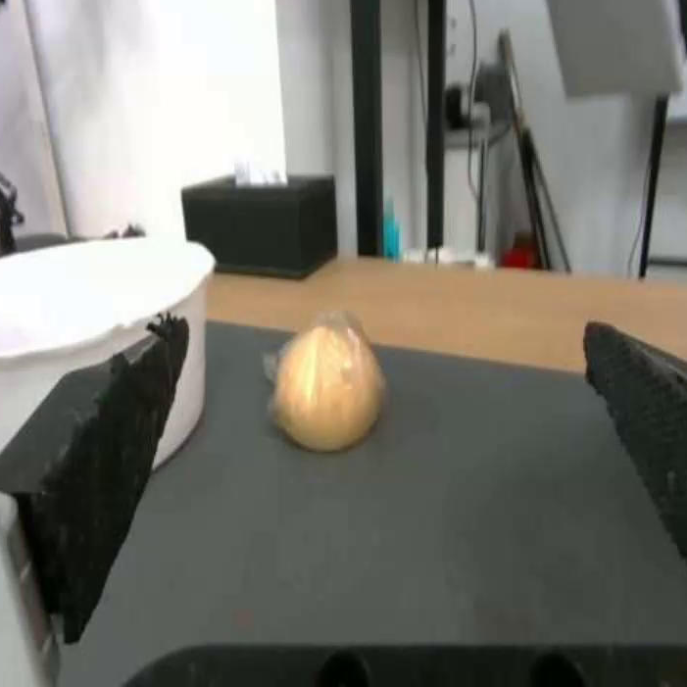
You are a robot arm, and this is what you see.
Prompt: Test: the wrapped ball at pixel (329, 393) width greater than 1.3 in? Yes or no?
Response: yes

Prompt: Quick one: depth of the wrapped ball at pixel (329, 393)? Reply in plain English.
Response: The wrapped ball at pixel (329, 393) has a depth from the camera of 32.1 cm.

